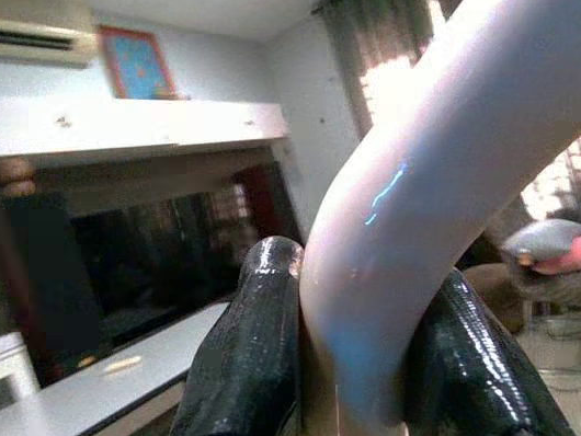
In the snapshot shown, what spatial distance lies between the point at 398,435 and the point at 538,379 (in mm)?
27

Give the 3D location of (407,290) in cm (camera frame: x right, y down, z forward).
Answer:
(1.7, 1.0, 6.3)

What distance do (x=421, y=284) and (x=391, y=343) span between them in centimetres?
1.0

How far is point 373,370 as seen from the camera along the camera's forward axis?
2.64 inches

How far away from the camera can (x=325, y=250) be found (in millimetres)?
66

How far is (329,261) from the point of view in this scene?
0.065 meters

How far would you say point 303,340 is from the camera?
0.228ft

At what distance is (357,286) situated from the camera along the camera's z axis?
0.206ft

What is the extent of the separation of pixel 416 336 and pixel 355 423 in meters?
0.019

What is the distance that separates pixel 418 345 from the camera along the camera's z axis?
2.53 inches

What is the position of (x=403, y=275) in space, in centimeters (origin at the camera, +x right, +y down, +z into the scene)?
(1.6, 0.8, 6.2)

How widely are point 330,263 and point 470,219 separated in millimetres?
21

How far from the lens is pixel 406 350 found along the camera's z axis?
6.6 cm

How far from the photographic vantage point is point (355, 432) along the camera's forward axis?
0.235 feet

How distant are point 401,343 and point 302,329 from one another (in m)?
0.015

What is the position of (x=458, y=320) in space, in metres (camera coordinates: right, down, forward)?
(0.024, 0.014, 0.061)

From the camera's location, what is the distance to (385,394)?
6.9 centimetres
